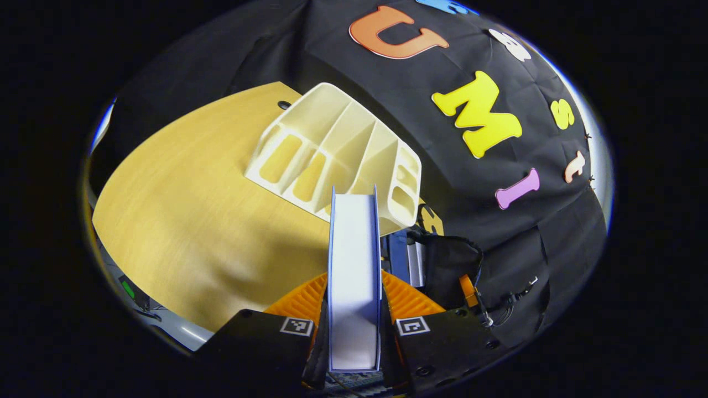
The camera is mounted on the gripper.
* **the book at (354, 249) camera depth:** 11 centimetres
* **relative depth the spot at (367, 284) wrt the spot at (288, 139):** -28 centimetres
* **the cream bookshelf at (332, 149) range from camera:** 45 centimetres
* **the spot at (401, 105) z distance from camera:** 49 centimetres
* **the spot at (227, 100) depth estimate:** 31 centimetres
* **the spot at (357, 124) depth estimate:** 38 centimetres
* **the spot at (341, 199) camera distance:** 14 centimetres
